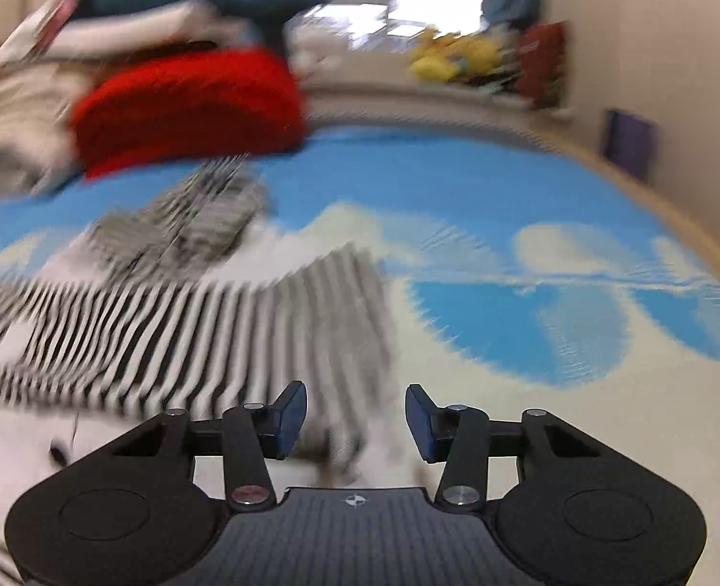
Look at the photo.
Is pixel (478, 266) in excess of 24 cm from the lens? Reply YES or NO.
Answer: YES
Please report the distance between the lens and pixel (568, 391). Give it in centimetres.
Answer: about 24.9 cm
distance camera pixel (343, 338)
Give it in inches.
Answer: about 10.8 in
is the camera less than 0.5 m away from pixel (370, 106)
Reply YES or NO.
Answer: NO
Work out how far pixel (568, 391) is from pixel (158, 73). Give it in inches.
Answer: about 34.4 in
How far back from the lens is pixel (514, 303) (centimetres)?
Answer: about 34.4 cm
